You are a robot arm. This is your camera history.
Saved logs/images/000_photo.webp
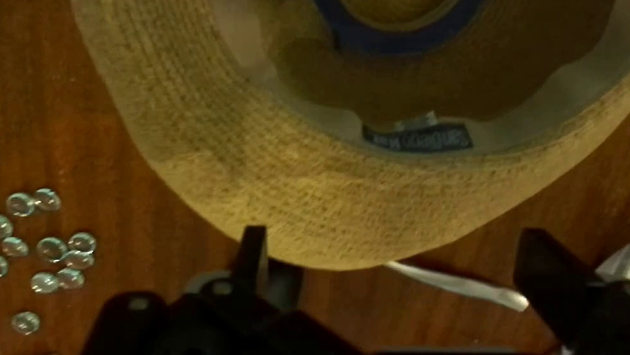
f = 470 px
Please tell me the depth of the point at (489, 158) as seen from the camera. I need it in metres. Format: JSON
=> {"result_m": 0.222}
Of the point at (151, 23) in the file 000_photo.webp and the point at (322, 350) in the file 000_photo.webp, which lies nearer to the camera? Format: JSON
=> {"result": "point at (322, 350) in the file 000_photo.webp"}
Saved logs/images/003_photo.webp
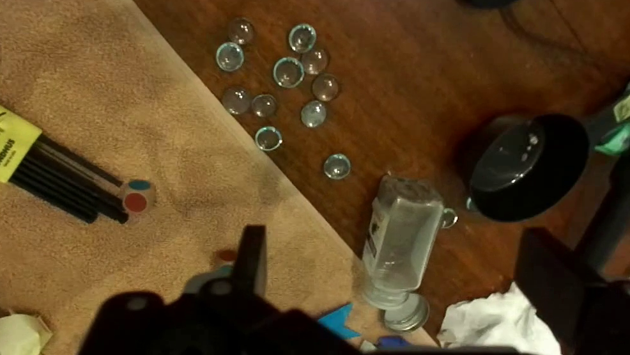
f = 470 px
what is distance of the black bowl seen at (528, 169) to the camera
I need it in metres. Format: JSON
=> {"result_m": 0.386}
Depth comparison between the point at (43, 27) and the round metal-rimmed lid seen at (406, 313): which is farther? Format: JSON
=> {"result": "round metal-rimmed lid seen at (406, 313)"}
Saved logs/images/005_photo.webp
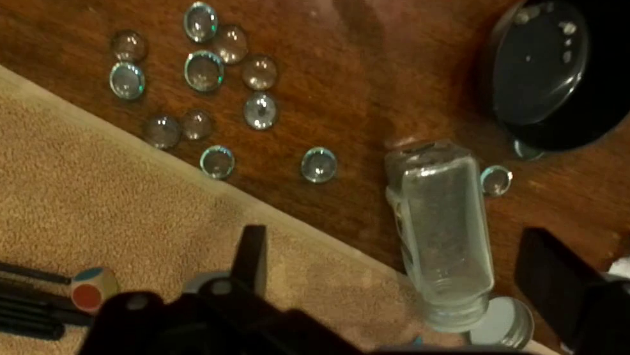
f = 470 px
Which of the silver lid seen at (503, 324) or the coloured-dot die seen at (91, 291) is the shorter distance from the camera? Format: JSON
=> {"result": "coloured-dot die"}
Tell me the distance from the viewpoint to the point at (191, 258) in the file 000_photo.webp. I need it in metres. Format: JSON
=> {"result_m": 0.368}
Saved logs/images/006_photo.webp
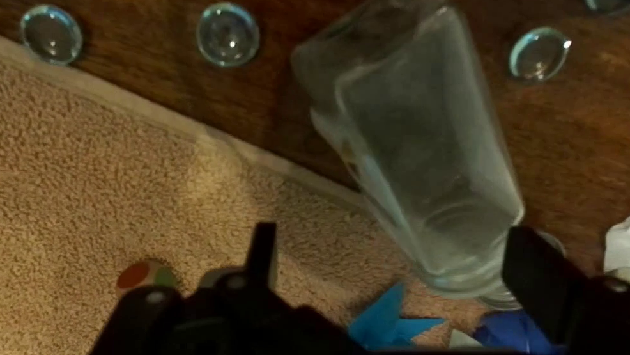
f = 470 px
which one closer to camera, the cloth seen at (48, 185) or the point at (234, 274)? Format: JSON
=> {"result": "point at (234, 274)"}
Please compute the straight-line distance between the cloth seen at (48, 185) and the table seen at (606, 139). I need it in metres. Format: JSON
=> {"result_m": 0.225}
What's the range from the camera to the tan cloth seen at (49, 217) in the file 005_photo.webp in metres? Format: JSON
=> {"result_m": 0.267}
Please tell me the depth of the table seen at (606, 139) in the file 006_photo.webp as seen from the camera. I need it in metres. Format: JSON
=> {"result_m": 0.192}
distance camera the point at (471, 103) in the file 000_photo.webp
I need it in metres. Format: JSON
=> {"result_m": 0.259}
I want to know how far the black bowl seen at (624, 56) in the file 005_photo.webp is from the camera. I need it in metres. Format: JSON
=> {"result_m": 0.254}
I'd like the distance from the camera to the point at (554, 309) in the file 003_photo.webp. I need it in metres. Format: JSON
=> {"result_m": 0.137}
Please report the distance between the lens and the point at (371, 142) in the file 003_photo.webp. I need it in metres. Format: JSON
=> {"result_m": 0.362}
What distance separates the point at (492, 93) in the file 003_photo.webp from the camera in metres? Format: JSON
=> {"result_m": 0.359}
